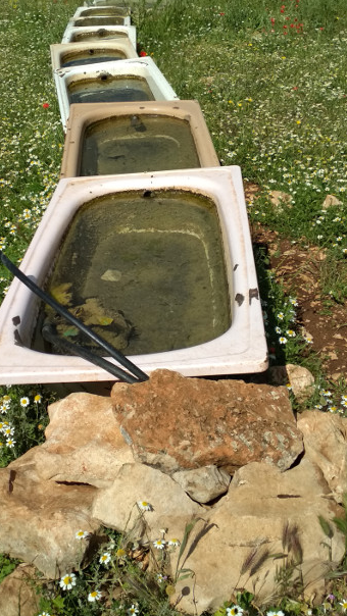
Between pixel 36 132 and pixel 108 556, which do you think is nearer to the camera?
pixel 108 556

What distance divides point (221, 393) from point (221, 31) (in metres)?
7.01

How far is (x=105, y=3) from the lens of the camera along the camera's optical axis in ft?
28.4

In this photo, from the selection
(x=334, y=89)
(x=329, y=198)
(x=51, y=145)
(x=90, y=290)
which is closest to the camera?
(x=90, y=290)

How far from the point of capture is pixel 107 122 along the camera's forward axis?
4322mm

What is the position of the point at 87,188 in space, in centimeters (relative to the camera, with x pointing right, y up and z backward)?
(-49, 68, -314)

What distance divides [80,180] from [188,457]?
183 cm

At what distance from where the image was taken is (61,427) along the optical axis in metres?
2.14

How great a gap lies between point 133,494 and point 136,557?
0.76ft

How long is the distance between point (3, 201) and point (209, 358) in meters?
2.74

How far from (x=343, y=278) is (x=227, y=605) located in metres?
2.12

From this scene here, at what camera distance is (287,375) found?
256 cm

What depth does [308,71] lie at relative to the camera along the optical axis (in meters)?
6.22

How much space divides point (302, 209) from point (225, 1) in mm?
5767

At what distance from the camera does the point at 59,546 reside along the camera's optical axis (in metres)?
1.81

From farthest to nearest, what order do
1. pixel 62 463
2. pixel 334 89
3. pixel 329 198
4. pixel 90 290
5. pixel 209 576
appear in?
pixel 334 89 > pixel 329 198 > pixel 90 290 > pixel 62 463 > pixel 209 576

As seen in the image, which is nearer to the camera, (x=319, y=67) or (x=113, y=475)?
(x=113, y=475)

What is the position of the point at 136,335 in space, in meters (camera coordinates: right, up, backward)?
(-0.17, -0.12, -2.63)

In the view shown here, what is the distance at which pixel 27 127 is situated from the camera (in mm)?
5286

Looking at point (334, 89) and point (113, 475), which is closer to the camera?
point (113, 475)

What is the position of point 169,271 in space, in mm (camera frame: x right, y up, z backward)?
(-20, 194, -3003)

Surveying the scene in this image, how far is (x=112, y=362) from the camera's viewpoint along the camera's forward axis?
2124 millimetres

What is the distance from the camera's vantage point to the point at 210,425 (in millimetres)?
1942
